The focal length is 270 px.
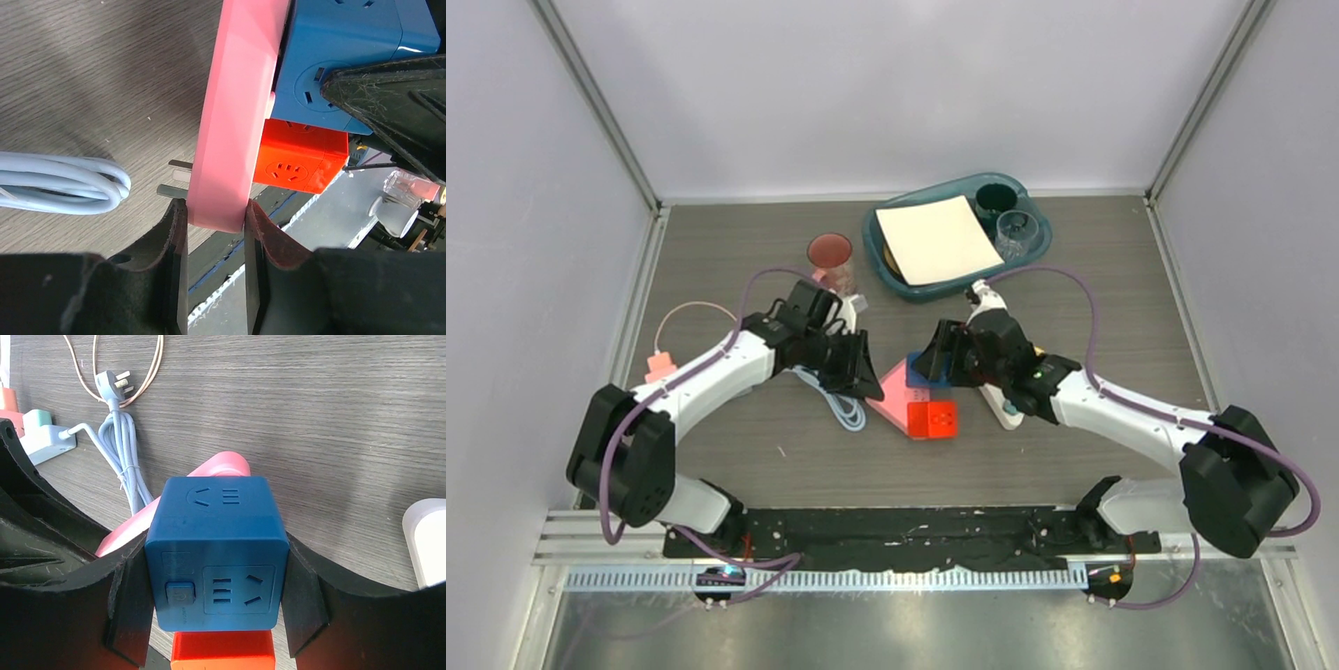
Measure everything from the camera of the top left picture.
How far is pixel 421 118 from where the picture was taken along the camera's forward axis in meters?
0.122

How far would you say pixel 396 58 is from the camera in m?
0.111

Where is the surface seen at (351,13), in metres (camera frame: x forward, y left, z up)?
(0.109, -0.051, 0.063)

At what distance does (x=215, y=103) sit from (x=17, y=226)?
0.157m

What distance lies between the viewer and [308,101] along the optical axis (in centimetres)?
13.8

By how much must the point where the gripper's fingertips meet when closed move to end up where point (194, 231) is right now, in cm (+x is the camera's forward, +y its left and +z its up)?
(15.1, 2.9, -5.0)

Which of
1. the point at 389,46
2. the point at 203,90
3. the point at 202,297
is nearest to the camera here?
the point at 389,46

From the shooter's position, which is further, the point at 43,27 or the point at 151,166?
the point at 151,166

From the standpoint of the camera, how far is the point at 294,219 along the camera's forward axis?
459 mm

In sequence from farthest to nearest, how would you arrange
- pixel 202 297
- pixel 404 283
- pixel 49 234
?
pixel 202 297 → pixel 49 234 → pixel 404 283

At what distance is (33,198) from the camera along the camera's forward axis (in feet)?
0.502

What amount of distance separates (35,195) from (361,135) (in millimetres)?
459

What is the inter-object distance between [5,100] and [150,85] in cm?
8.5

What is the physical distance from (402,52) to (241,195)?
8.9cm

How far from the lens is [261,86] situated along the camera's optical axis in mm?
124

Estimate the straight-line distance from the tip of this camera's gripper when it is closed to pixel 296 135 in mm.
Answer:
74

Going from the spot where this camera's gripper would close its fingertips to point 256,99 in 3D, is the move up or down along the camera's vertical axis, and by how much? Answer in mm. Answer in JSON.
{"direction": "up", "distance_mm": 50}

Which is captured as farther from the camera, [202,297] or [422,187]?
[422,187]

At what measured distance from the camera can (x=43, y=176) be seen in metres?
0.139

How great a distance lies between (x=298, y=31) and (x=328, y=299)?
106mm

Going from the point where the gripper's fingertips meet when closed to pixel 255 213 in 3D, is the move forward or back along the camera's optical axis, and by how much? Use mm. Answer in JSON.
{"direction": "back", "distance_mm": 35}

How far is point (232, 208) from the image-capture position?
131 mm

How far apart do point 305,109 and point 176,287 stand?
0.107m

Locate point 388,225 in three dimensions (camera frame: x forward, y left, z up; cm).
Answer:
(75.9, -46.1, -15.8)

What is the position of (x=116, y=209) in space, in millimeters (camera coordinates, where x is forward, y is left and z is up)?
(222, 88, -33)

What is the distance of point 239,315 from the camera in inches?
19.02

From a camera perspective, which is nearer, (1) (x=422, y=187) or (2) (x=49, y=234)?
(2) (x=49, y=234)
